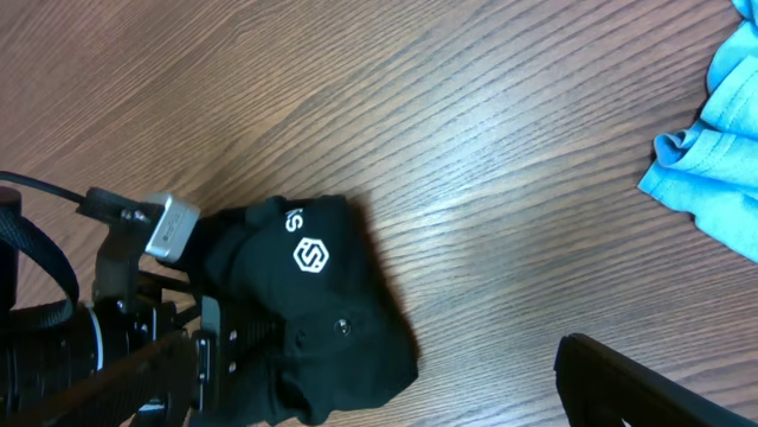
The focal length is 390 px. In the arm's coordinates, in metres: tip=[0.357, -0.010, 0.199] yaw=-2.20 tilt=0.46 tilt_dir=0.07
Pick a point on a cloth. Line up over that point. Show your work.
Cloth: pixel (701, 177)
Spot straight below the gripper: (459, 236)
Offset right in the picture: about 0.145 m
Offset up in the picture: about 0.046 m
Picture right, in the arm's axes = (cos(yaw), sin(yaw)) = (cos(-2.20), sin(-2.20)) = (-0.589, -0.808)
Picture up, in the arm's axes = (-sin(yaw), cos(yaw)) = (0.808, -0.589)
Move = offset right * picture right + offset up * picture up = 0.145 * (-0.589, -0.808) + 0.046 * (0.808, -0.589) = (-0.048, -0.144) m
Target = tip + move = (0.357, -0.010) + (-0.048, -0.144) = (0.309, -0.154) m
Distance to move = sqrt((-0.048)^2 + (-0.144)^2) = 0.152 m
Lined up before the move (within 0.02 m)? 0.152 >= 0.02, so no
